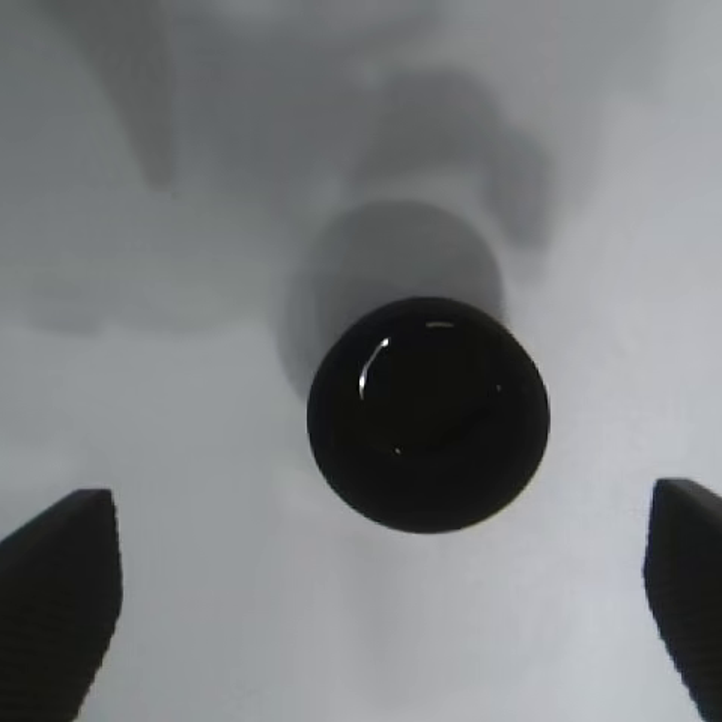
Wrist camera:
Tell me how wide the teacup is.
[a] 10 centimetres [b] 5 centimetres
[b]

